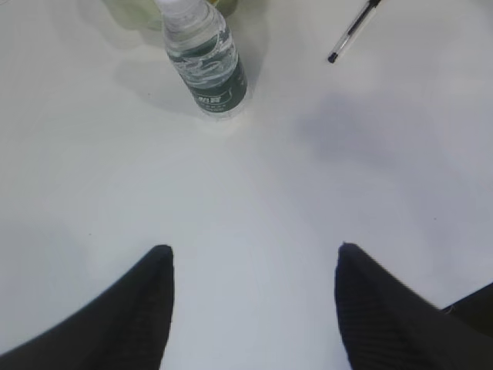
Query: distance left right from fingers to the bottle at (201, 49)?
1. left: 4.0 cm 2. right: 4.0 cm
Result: 1
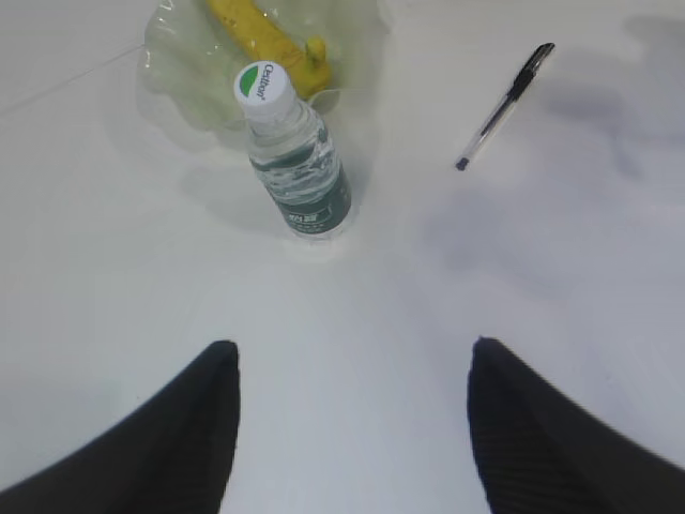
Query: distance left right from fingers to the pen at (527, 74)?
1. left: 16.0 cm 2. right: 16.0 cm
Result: 2
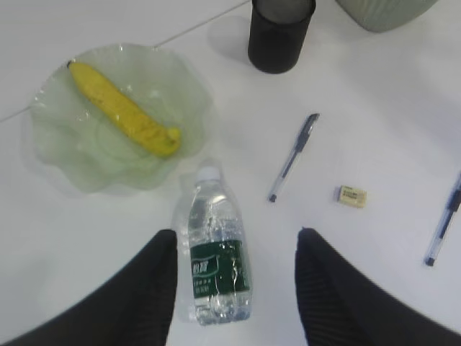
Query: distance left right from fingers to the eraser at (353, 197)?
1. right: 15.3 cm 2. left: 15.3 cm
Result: 1
